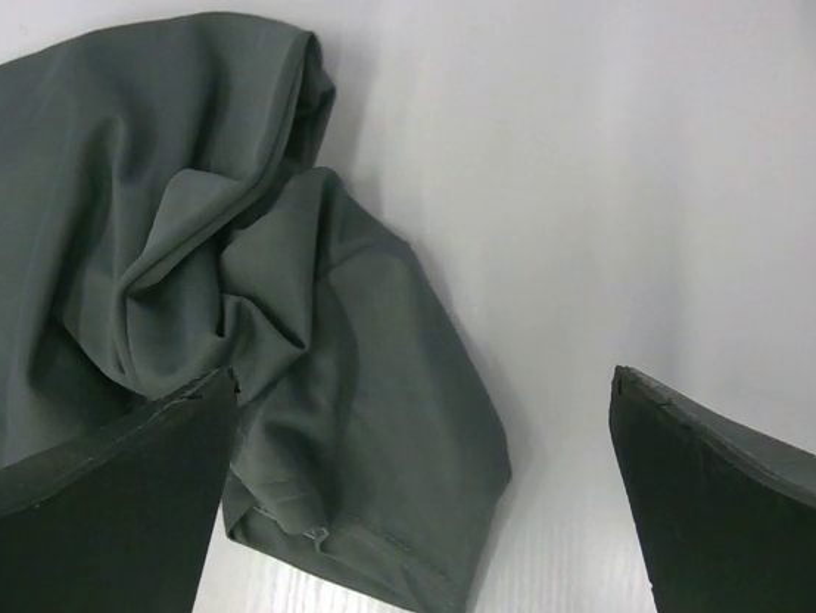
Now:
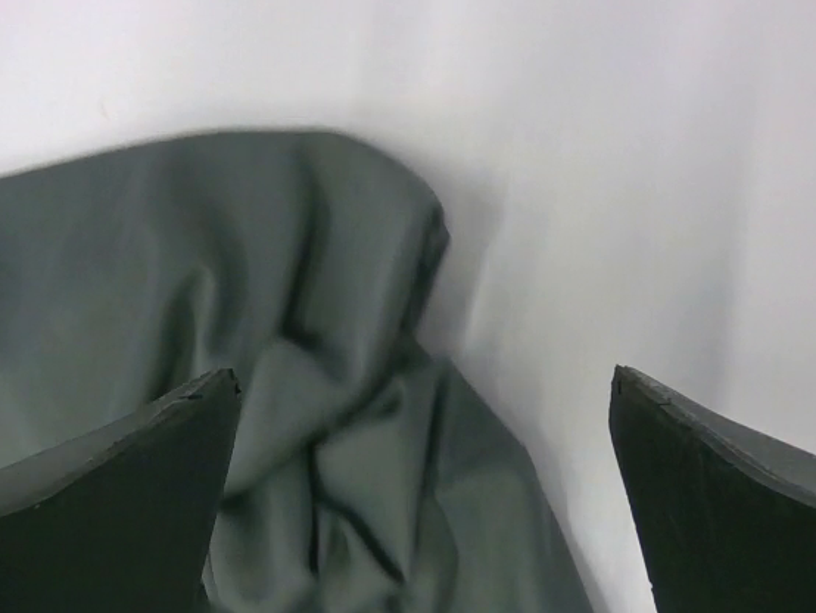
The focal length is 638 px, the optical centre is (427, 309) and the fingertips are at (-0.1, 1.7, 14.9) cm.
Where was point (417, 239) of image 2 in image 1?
[296, 66]
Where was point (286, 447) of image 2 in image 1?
[193, 244]
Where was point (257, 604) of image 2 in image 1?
[174, 380]
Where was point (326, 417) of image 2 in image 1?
[228, 220]
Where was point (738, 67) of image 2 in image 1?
out of view
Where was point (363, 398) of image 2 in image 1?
[260, 204]
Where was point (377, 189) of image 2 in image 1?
[266, 46]
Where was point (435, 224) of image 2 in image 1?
[312, 57]
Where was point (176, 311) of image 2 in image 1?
[92, 155]
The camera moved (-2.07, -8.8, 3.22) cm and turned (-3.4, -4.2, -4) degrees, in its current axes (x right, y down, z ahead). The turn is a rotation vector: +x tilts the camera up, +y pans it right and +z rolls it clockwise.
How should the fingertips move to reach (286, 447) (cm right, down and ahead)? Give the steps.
Same point in image 1: (193, 244)
Lens distortion: small
With the camera's turn undone = (193, 244) rotated by (3.4, 4.2, 4) degrees = (249, 193)
Disparity in y = 193 − 447 = -254 px
Pixels from centre = 193 − 309 = -116 px
Depth = (focal length × move down − pixels from centre × move ahead) / disparity = (638 × (-8.8) − (-116) × 3.22) / (-254) = (-5614.4 − (-373.52)) / (-254) = -5240.88 / (-254) = 20.6 cm
Right of the camera = (x − centre x) × depth / focal length = (286 − 427) × 20.6 / 638 = -4.6 cm
Down from the camera = (y − centre y) × depth / focal length = (447 − 309) × 20.6 / 638 = 4.5 cm
From the fingertips = (right, down, depth) − fingertips = (-4.6, 4.5, 20.6) − (-0.1, 1.7, 14.9) = (-4.5, 2.8, 5.7) cm
If I closed now, would that point be between the fingertips? no
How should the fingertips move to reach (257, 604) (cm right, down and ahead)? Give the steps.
Same point in image 1: (174, 380)
Lens distortion: small
With the camera's turn undone = (174, 380) rotated by (3.4, 4.2, 4) degrees = (225, 325)
Disparity in y = 325 − 604 = -279 px
Pixels from centre = 325 − 309 = 16 px
Depth = (focal length × move down − pixels from centre × move ahead) / disparity = (638 × (-8.8) − 16 × 3.22) / (-279) = (-5614.4 − 51.52) / (-279) = -5665.92 / (-279) = 20.3 cm
Right of the camera = (x − centre x) × depth / focal length = (257 − 427) × 20.3 / 638 = -5.4 cm
Down from the camera = (y − centre y) × depth / focal length = (604 − 309) × 20.3 / 638 = 9.4 cm
From the fingertips = (right, down, depth) − fingertips = (-5.4, 9.4, 20.3) − (-0.1, 1.7, 14.9) = (-5.3, 7.7, 5.4) cm
If I closed now, would that point be between the fingertips? no
